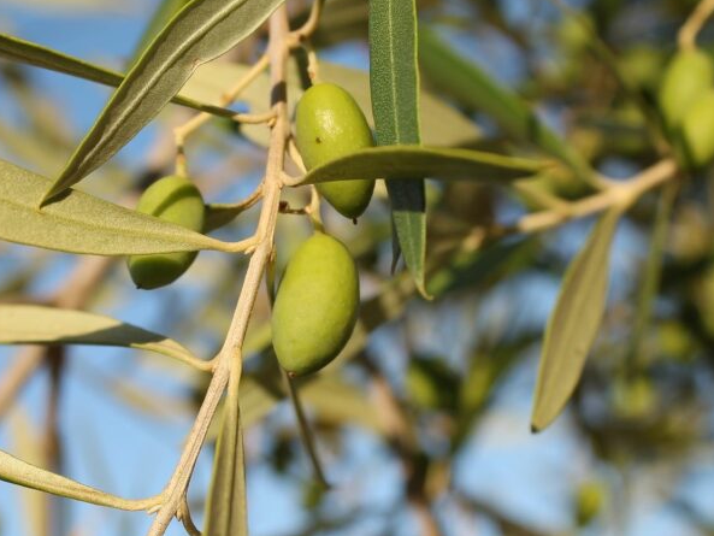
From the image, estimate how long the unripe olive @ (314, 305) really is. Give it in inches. about 0.7 in
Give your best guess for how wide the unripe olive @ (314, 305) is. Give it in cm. about 1.0 cm
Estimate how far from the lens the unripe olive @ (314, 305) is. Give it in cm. about 20.3 cm
